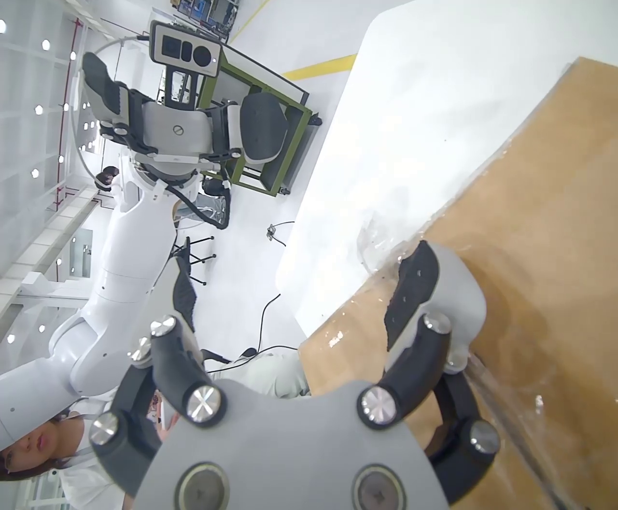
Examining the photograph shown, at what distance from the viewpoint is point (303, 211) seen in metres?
0.50

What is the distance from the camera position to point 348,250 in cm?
38.0

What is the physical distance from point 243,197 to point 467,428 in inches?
113.31

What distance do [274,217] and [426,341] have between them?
77.97 inches

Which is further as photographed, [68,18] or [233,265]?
[68,18]

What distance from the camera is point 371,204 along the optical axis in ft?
1.15

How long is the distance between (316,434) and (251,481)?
0.02 m

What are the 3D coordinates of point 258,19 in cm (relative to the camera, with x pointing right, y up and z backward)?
(-55.5, 318.3, -303.0)

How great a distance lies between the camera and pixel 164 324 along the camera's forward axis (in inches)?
3.08

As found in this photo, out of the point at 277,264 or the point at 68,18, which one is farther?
the point at 68,18

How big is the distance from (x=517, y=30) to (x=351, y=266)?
0.34 metres

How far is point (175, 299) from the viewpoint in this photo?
0.305 ft

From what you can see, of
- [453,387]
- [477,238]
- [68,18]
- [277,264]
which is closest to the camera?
[453,387]

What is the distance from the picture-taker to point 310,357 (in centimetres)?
19.5

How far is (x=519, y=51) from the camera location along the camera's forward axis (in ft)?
0.67

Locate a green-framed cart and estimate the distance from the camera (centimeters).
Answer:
(290, 152), 153.8 centimeters

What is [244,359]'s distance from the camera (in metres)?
0.89

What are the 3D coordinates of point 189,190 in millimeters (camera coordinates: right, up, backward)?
(-126, 64, -263)
